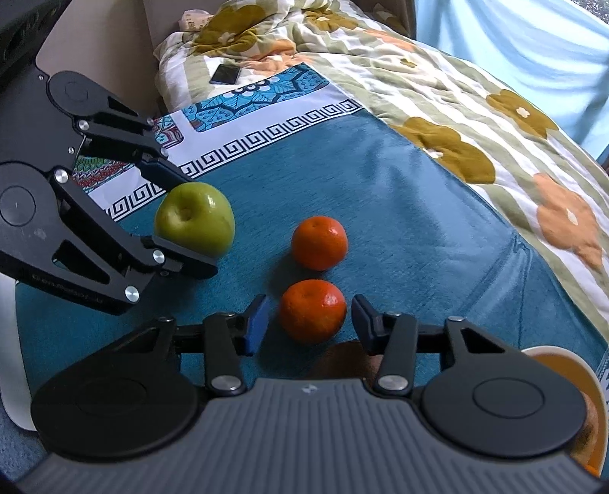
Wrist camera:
In camera coordinates, the surface at (290, 457) has a depth of 37mm.
In the real scene, the surface at (96, 275) and the mandarin located at (313, 310) are separated by 110mm, point to point.
The distance from the surface at (66, 193) to the surface at (290, 457) is 128mm.
The surface at (422, 55) is farther from the camera than the surface at (443, 412) by 834mm.
Of the surface at (477, 214) and the mandarin located at (313, 310), the lower depth value goes to the mandarin located at (313, 310).
The range from the camera to the surface at (96, 275) is 94mm.
The surface at (66, 193) sits 89mm from the camera.
